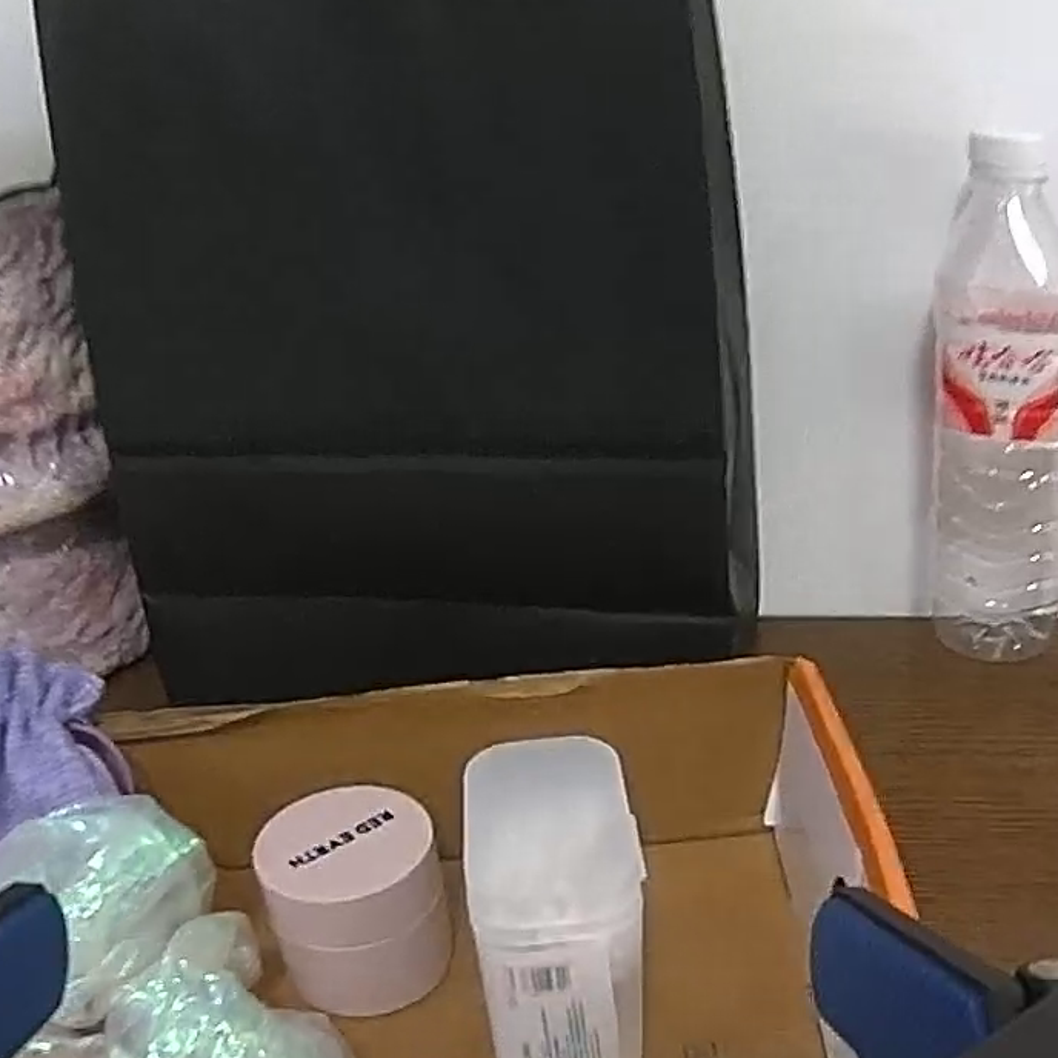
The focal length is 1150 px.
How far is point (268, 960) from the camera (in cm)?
37.0
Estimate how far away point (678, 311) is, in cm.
35.3
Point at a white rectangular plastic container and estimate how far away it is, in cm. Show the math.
Pixel: (549, 837)
Opposite edges: (472, 929), (641, 909)
Span in pixels = sqrt((641 - 472)^2 + (929 - 909)^2) = 170 px
Real span: about 4.2 cm
Depth = focal length * real span / span in pixels = 1150 * 4.2 / 170 = 28.4 cm
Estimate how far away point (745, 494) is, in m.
0.43
